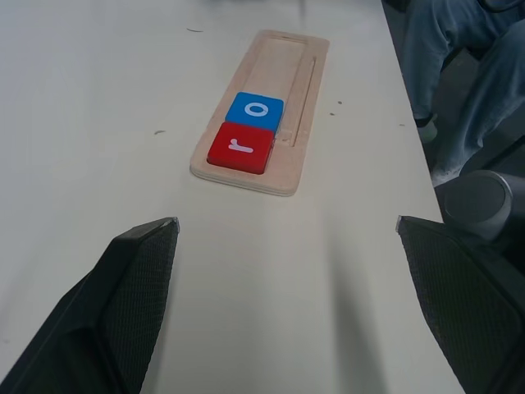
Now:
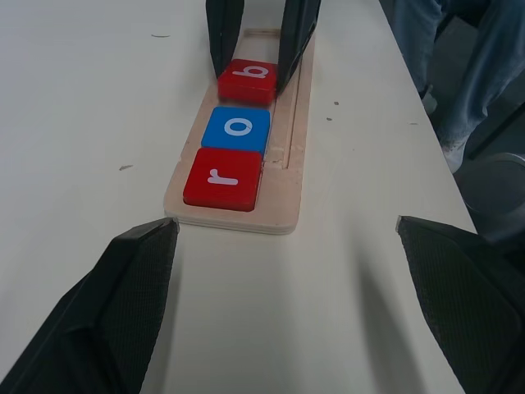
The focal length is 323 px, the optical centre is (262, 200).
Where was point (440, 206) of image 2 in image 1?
[416, 191]
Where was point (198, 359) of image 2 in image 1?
[210, 277]
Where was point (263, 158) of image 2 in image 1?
[275, 136]
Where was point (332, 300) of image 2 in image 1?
[320, 248]
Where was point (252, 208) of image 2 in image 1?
[262, 172]
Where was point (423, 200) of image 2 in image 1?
[403, 185]
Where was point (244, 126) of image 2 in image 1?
[261, 110]
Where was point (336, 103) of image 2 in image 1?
[340, 102]
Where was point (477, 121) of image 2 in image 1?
[472, 152]
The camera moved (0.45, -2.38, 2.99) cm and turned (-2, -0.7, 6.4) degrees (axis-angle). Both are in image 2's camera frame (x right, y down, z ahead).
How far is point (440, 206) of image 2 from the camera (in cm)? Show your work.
Match in image 1: (416, 191)
Lens distortion: small
Corrected for the turn = (416, 191) rotated by (2, 0.7, -6.4) degrees = (419, 162)
Parallax in y = 162 - 206 = -44 px
Pixels from centre = 162 - 200 = -38 px
Depth = (focal length * move down - pixels from centre * move ahead) / parallax = (323 * (-2.38) - (-38) * 2.99) / (-44) = (-768.74 - (-113.62)) / (-44) = -655.12 / (-44) = 14.9 cm
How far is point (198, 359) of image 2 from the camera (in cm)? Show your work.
Match in image 1: (210, 277)
Lens distortion: small
Corrected for the turn = (210, 277) rotated by (2, 0.7, -6.4) degrees = (223, 270)
Parallax in y = 270 - 359 = -89 px
Pixels from centre = 270 - 200 = 70 px
Depth = (focal length * move down - pixels from centre * move ahead) / parallax = (323 * (-2.38) - 70 * 2.99) / (-89) = (-768.74 - 209.3) / (-89) = -978.04 / (-89) = 11.0 cm
